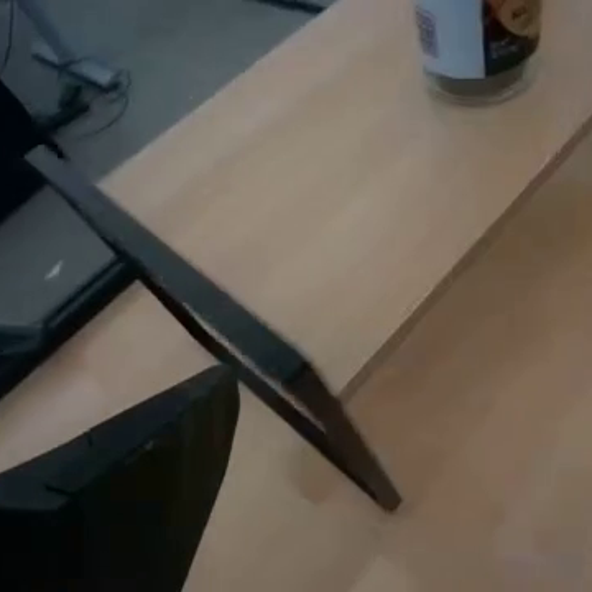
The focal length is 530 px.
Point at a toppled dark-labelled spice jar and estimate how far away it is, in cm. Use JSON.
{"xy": [481, 33], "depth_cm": 23.2}
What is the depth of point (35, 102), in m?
2.182
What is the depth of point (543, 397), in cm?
32.4
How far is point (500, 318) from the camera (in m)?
0.360
